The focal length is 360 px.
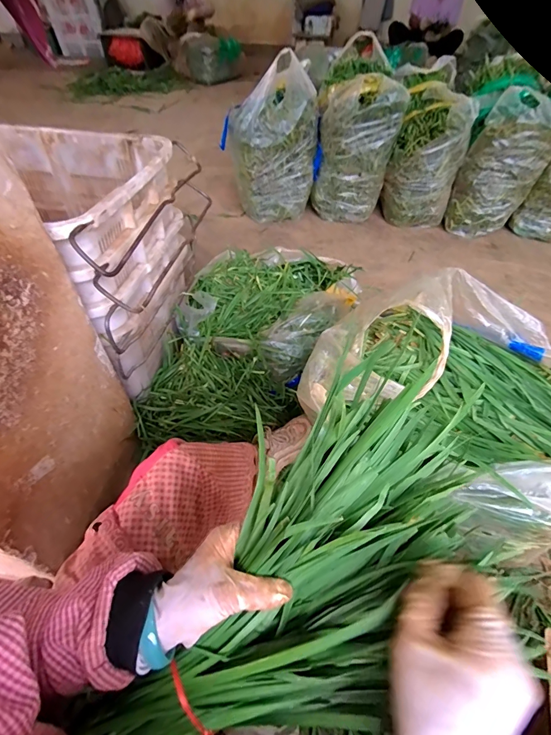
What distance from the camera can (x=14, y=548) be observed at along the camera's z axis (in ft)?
1.70

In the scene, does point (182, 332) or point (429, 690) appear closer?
point (429, 690)

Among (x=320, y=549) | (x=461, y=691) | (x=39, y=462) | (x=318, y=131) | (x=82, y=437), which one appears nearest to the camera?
(x=461, y=691)

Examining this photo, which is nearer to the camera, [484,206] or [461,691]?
[461,691]

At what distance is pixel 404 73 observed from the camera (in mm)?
1475

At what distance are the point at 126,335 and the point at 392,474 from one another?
0.64 m

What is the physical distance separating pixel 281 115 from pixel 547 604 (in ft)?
5.41

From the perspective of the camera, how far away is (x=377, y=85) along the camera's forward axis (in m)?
1.30

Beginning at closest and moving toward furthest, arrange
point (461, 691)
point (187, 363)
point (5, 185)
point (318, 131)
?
1. point (461, 691)
2. point (5, 185)
3. point (187, 363)
4. point (318, 131)

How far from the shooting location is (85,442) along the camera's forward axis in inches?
27.12

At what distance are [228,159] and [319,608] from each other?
2.27 metres

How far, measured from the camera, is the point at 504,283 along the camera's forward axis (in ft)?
4.51

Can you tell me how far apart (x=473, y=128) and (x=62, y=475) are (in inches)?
69.50

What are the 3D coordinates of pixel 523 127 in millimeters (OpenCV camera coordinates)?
(878, -849, 1268)

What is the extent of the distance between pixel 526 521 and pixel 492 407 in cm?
17.6

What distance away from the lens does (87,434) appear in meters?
0.69

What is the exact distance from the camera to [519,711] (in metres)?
0.20

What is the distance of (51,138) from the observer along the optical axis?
2.797 ft

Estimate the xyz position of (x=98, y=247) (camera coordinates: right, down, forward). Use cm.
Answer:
(-31.9, -21.7, 64.6)

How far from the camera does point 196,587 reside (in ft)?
0.90

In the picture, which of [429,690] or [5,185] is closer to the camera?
[429,690]

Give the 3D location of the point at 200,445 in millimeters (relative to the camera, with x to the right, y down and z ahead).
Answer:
(-124, 130, 594)

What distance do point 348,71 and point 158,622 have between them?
5.959ft
